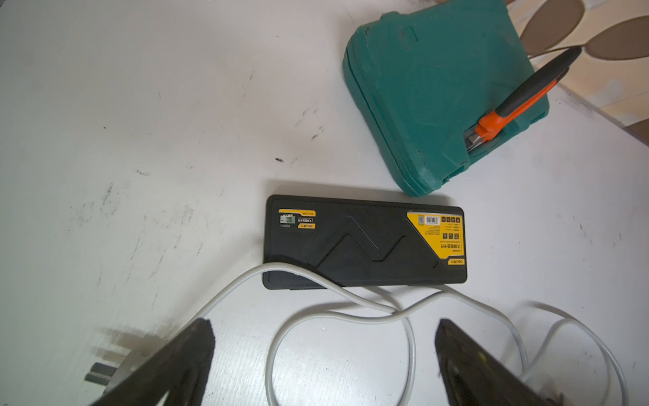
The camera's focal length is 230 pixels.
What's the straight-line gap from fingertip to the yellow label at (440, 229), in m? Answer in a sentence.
The yellow label at (440, 229) is located 0.229 m from the end effector's fingertips.

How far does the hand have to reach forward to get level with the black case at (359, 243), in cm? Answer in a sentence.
Along the tool axis, the black case at (359, 243) sits beyond the tool tip by 13.8 cm.

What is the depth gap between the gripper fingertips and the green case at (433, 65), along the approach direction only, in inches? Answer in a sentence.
Only counting the approach direction, the green case at (433, 65) is forward of the fingertip plane by 9.2 in.

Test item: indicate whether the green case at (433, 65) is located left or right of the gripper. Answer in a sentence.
Relative to the gripper, the green case at (433, 65) is on the right.

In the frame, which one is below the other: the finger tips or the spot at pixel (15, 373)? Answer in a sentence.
In the frame, the spot at pixel (15, 373) is below the finger tips.

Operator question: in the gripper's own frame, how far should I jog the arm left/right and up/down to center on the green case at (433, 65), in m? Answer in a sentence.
In gripper coordinates, pointing the fingers straight at the green case at (433, 65) calls for a shift of 0.126 m right and 0.101 m up.

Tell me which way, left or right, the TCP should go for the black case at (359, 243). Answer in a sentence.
To bring the tool in line with the black case at (359, 243), nudge it right.

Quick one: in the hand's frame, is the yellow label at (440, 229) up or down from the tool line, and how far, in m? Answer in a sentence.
The TCP, moving up or down in the end effector's frame to center on the yellow label at (440, 229), needs to go 0.063 m down.

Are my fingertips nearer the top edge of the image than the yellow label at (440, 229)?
No.

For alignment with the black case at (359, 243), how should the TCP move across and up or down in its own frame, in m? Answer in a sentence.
To line the gripper up with the black case at (359, 243) in its own frame, it should move 0.038 m right and 0.060 m down.

